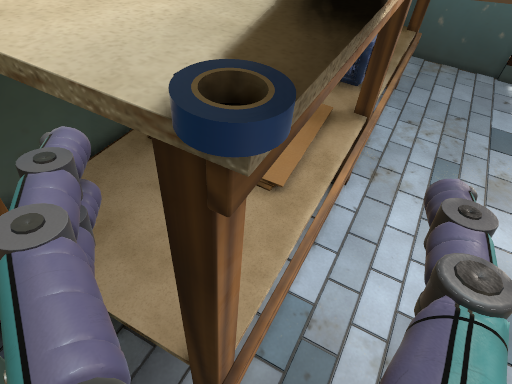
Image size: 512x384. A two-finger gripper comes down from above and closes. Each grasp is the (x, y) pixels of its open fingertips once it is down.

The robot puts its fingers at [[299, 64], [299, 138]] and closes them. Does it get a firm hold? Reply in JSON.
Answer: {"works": false, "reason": "slips"}

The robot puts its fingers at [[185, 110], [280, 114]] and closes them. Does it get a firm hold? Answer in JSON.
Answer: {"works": false, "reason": "too_narrow"}

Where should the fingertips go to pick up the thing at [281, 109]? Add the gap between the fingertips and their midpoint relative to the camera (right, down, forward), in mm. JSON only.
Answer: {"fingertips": [[151, 108], [312, 115]], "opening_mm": 83, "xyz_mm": [-12, -41, 182]}

